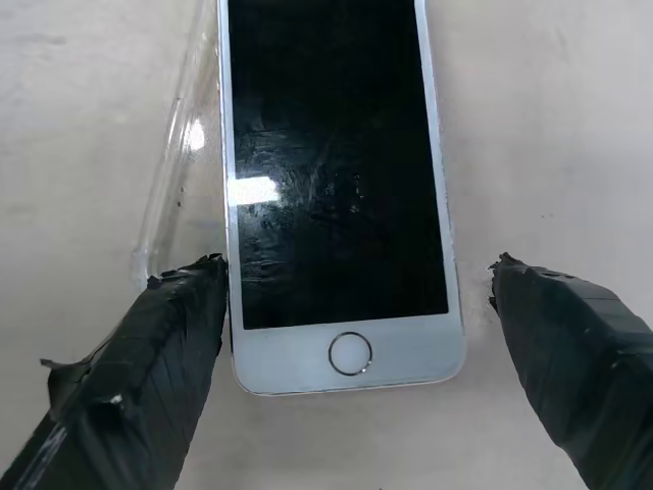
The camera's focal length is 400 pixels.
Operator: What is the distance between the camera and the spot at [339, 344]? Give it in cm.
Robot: The spot at [339, 344] sits about 9.4 cm away.
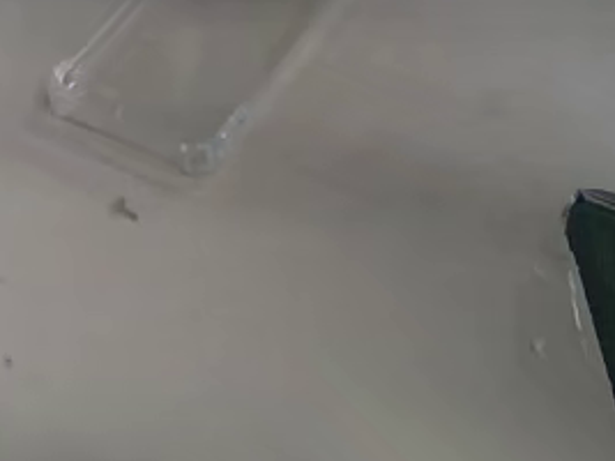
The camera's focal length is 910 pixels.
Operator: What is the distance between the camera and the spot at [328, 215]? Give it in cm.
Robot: The spot at [328, 215] sits about 23.7 cm away.
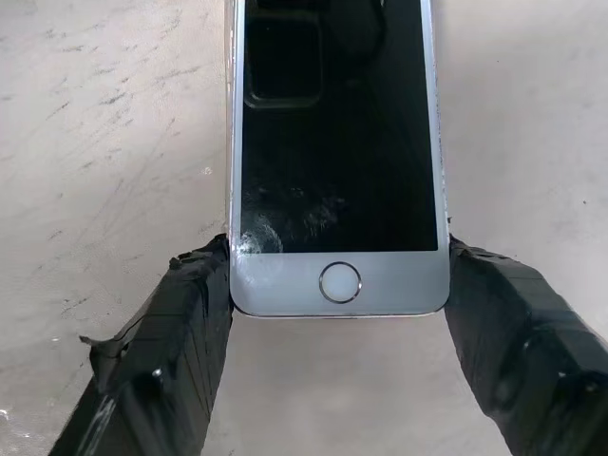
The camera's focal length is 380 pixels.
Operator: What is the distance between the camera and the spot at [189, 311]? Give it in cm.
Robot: The spot at [189, 311] sits about 6.8 cm away.
